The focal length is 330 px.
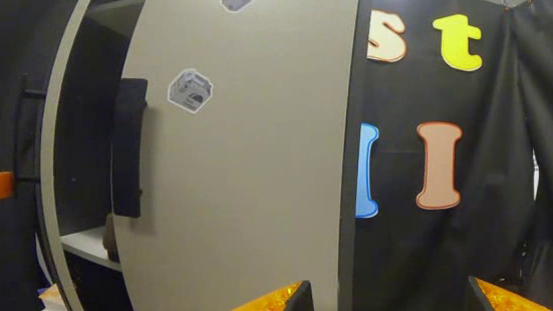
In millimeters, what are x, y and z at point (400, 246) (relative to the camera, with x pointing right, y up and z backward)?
(395, -348, -961)

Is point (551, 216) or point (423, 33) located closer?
point (551, 216)

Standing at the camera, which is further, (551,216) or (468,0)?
(468,0)

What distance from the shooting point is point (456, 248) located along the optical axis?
0.93 m

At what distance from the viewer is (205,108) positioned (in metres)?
0.36

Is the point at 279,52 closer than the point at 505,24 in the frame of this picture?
Yes

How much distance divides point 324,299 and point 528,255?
2.973 feet

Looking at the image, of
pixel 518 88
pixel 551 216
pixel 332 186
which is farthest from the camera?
pixel 518 88

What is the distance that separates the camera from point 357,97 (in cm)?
33.2

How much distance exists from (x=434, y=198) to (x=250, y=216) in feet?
2.62

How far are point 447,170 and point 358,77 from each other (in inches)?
30.66

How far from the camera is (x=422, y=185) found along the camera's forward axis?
951 mm

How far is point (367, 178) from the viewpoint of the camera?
3.198ft

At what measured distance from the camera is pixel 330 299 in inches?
13.37

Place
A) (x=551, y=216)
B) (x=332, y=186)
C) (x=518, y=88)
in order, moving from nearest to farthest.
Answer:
(x=332, y=186), (x=551, y=216), (x=518, y=88)

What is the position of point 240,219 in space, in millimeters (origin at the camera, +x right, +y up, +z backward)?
(-44, -80, -357)

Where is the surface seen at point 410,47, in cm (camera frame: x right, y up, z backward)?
(44.8, 43.7, -98.9)

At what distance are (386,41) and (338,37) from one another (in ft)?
2.57

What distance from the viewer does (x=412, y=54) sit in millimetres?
987

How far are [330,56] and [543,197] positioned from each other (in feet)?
3.07

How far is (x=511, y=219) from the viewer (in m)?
0.85

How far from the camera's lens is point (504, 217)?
0.87 metres

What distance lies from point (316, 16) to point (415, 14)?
0.90 meters
